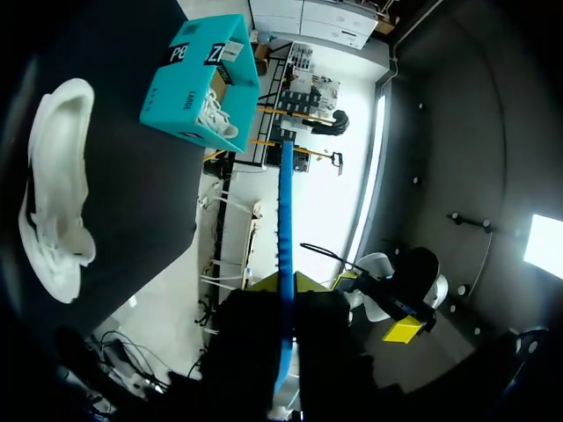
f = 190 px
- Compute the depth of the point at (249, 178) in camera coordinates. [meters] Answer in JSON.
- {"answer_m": 3.125}
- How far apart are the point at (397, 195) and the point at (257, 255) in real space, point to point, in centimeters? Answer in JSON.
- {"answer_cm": 280.9}
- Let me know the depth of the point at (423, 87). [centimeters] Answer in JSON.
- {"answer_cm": 232.0}
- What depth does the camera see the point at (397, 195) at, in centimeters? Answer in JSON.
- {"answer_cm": 292.5}
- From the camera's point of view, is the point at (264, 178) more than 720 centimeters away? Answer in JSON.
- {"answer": false}
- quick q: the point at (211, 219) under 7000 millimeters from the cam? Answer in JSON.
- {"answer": true}
